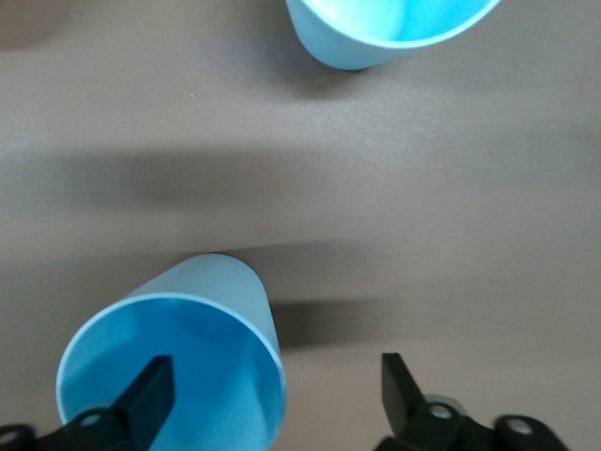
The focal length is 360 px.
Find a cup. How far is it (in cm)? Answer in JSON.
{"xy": [203, 314], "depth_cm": 20.2}
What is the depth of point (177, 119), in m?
0.18
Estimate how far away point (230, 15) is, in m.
0.17
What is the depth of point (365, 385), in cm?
22.0
